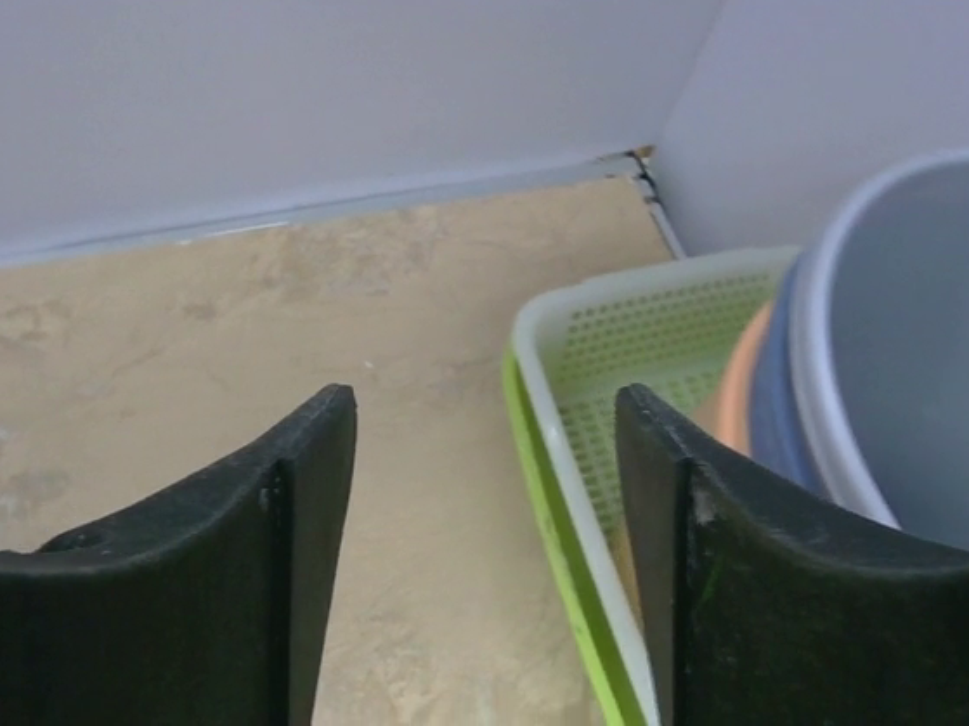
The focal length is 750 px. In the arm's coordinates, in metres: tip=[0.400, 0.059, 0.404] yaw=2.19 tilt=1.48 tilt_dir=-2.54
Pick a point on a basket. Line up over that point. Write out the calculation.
Basket: pixel (643, 326)
Where the gripper would land: (413, 679)
Gap right in the picture ~ 0.150 m
Gap up in the picture ~ 0.223 m
Picture right, in the arm's axes = (cos(yaw), sin(yaw)) = (cos(2.19), sin(2.19)) = (-0.580, 0.814)
Picture up, in the arm's axes = (-sin(yaw), cos(yaw)) = (-0.814, -0.580)
Move = gap right * picture right + gap up * picture up = 0.150 * (-0.580, 0.814) + 0.223 * (-0.814, -0.580) = (-0.269, -0.007) m
New position = tip + move = (0.400, 0.059) + (-0.269, -0.007) = (0.131, 0.052) m
Length of the move = sqrt((-0.269)**2 + (-0.007)**2) = 0.269 m
Lined up before moving (within 0.02 m)? 0.269 >= 0.02, so no
